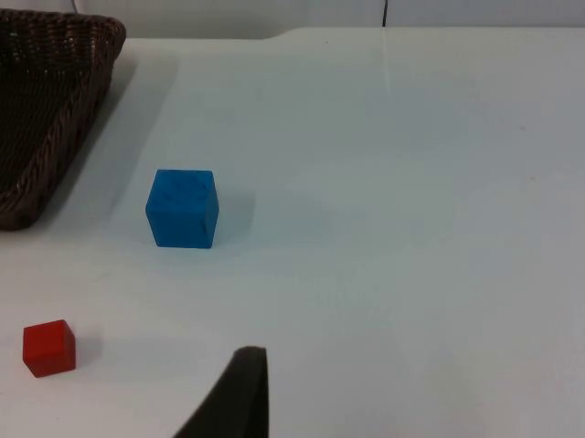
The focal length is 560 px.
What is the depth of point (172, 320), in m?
0.450
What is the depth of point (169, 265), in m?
0.487
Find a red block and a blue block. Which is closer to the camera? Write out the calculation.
Red block: at (48, 347), depth ≈ 40.5 cm
Blue block: at (184, 208), depth ≈ 46.4 cm
Depths: 40.5 < 46.4
Closer: red block
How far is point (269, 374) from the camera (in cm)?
41.9
